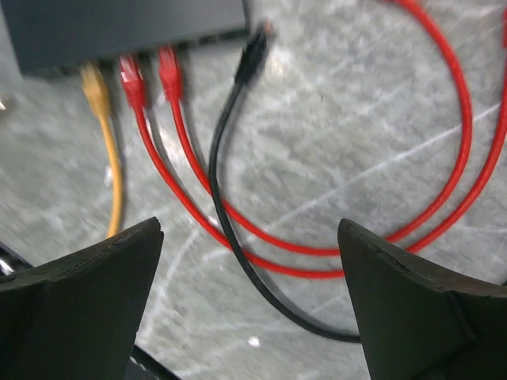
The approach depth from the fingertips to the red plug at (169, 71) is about 4 in.
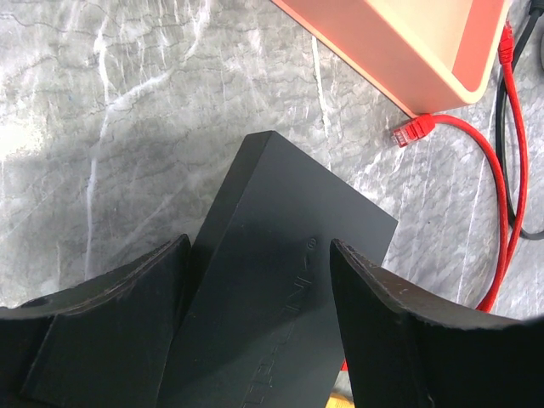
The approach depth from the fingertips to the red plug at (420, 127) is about 4 in.
